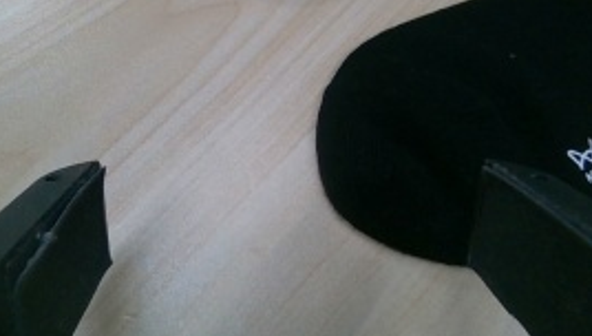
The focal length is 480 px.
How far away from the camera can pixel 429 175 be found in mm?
139

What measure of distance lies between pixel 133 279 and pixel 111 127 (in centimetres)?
4.4

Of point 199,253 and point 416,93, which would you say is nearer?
point 199,253

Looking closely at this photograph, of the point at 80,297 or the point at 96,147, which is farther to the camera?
the point at 96,147

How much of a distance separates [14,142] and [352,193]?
0.093 metres

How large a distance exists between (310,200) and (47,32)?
0.095m

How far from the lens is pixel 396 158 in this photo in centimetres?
14.0

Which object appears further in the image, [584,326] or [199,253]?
[199,253]

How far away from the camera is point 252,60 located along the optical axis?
150mm

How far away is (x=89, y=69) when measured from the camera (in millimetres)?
137

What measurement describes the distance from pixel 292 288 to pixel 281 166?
3.4 cm

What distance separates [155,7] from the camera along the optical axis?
15.2 cm

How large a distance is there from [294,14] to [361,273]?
0.088 metres

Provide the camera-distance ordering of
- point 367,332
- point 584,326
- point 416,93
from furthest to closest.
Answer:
point 416,93, point 367,332, point 584,326

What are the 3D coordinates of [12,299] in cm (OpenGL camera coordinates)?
(-3.7, -1.7, -6.0)

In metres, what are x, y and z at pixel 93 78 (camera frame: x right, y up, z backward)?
(-0.060, 0.026, -0.136)

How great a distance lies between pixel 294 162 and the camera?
0.137 m

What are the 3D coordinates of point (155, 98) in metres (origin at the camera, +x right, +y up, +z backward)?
(-0.041, 0.020, -0.137)

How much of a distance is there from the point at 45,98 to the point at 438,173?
11.4 cm

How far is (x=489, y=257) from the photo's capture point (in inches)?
3.83

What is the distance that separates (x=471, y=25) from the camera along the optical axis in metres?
0.167

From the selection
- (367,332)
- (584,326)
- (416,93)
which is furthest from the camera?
(416,93)

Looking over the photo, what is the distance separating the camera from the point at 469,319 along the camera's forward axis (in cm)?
12.6
